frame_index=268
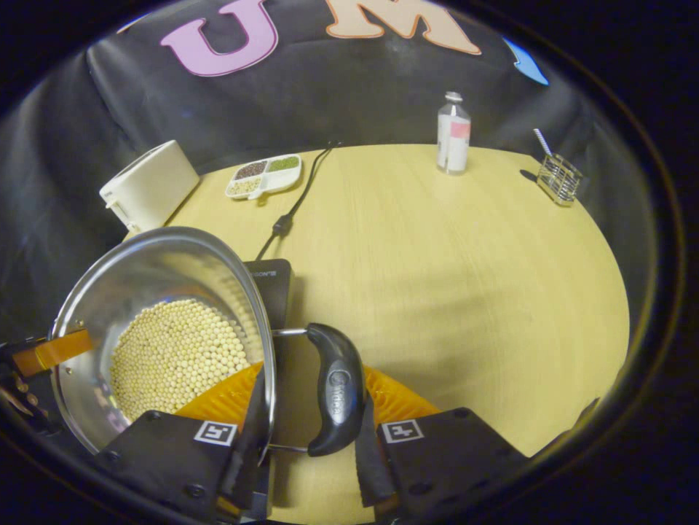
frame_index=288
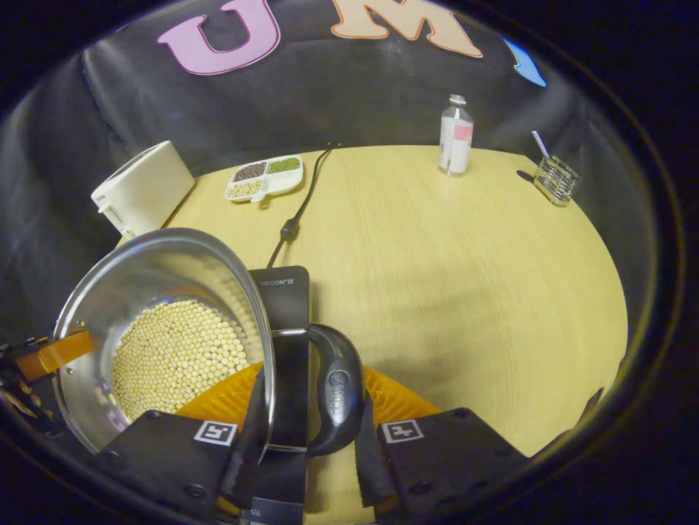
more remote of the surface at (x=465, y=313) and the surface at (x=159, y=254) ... the surface at (x=465, y=313)
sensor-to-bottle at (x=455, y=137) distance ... 327 mm
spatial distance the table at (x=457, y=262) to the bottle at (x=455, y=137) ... 261 mm
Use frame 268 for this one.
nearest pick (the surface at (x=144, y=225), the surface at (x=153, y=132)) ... the surface at (x=144, y=225)
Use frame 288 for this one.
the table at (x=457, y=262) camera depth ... 278 mm
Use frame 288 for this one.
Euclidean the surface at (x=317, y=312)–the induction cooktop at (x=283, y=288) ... 57 mm
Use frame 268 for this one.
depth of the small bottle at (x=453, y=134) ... 321 mm
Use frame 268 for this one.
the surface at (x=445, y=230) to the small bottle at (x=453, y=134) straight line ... 208 mm
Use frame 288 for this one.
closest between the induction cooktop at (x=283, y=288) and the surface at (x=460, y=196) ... the induction cooktop at (x=283, y=288)
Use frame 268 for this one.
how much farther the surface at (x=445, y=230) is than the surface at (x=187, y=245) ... 153 mm
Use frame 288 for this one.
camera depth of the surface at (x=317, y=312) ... 243 mm
